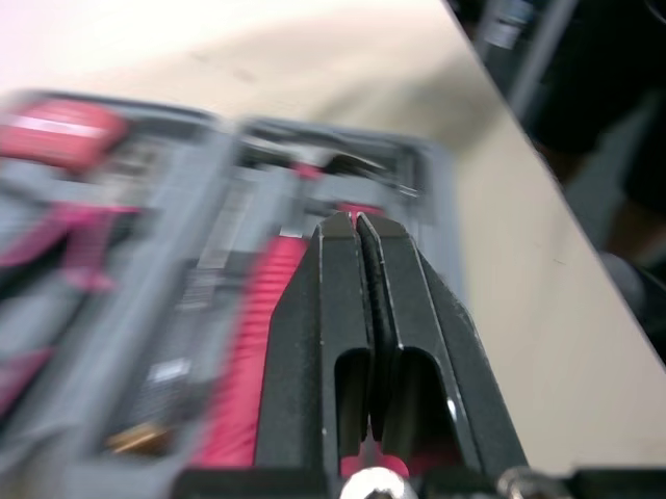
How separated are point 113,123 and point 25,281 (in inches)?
4.07

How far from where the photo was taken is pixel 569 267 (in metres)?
0.20

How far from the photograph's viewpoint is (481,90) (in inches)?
13.47

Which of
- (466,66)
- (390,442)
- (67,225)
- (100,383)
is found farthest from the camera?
(466,66)

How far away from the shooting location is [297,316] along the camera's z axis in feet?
0.21

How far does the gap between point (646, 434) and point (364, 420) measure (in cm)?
13.8

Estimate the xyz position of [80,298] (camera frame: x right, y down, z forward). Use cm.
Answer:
(-9.2, 1.8, 14.6)

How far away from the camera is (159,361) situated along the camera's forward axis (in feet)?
0.43

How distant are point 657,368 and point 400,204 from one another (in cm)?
12.7

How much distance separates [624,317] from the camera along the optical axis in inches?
7.10

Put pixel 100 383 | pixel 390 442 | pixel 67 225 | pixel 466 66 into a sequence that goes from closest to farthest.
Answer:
pixel 390 442 → pixel 100 383 → pixel 67 225 → pixel 466 66

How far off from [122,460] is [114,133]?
0.16 meters

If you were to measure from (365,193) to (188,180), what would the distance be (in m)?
0.09

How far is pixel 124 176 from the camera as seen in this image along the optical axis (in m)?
0.19

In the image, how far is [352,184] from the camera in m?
0.20

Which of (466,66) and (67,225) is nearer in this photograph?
(67,225)

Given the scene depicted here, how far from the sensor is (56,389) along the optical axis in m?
0.12

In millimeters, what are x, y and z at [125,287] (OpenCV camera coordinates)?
(-78, 14, 152)

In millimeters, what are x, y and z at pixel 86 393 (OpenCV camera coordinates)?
(-75, 44, 122)

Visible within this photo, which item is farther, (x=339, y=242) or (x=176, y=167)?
(x=176, y=167)

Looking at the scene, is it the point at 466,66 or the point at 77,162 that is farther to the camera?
the point at 466,66

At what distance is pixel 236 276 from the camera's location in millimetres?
160

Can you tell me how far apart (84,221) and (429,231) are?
0.15 metres
